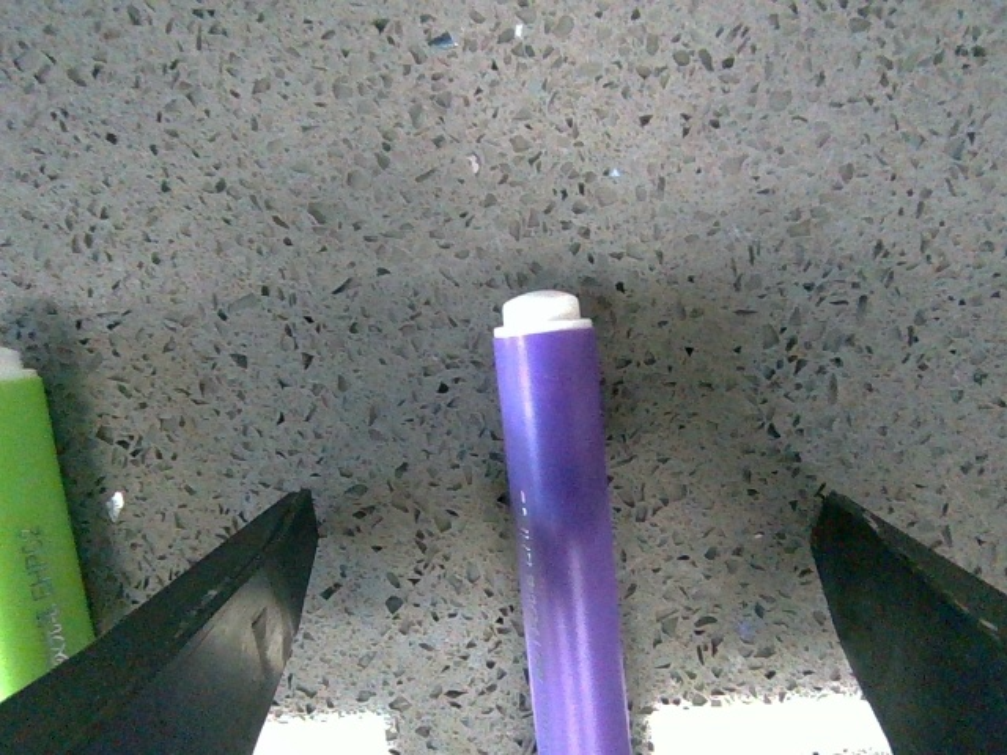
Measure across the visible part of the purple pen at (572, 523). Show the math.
Physical size: about 1.4 cm
Opposite edges: (516, 528), (610, 520)
Size in the image = sqrt((610 - 516)^2 + (528 - 520)^2) = 94 px
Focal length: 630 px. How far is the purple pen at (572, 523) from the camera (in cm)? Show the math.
Distance = focal length * physical size / size in the image = 630 * 1.4 / 94 = 9.4 cm
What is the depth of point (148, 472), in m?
0.106
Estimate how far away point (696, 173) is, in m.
0.099
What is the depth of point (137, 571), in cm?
10.7
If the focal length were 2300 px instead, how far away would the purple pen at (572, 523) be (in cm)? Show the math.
Distance = focal length * physical size / size in the image = 2300 * 1.4 / 94 = 34.3 cm
